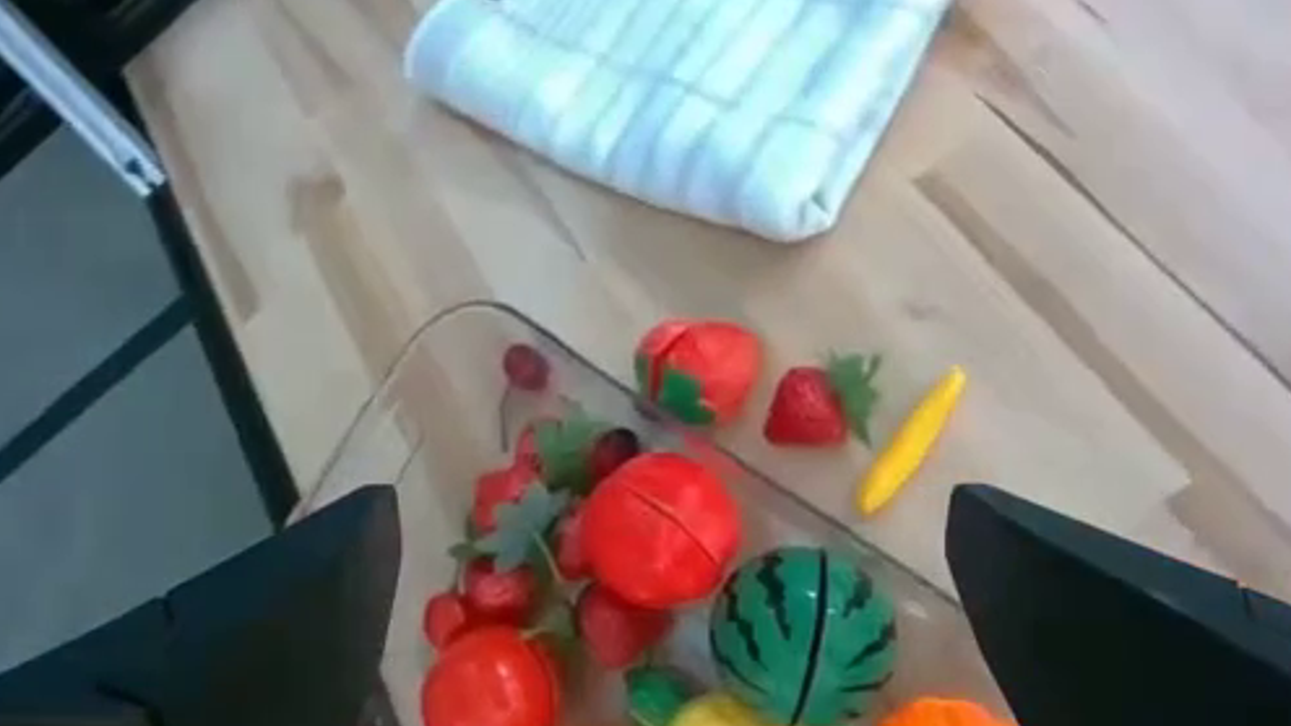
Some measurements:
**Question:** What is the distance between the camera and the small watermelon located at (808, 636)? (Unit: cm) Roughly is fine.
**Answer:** Estimated at 26 cm.

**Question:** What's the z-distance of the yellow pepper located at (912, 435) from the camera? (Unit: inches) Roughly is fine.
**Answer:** Close to 13 in.

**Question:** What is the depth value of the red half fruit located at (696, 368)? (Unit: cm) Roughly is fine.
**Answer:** Approximately 33 cm.

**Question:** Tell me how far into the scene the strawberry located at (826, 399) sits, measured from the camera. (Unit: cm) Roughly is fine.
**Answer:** I'd estimate 32 cm.

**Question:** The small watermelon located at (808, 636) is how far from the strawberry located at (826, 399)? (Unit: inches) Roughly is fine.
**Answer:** Somewhere around 4 in.

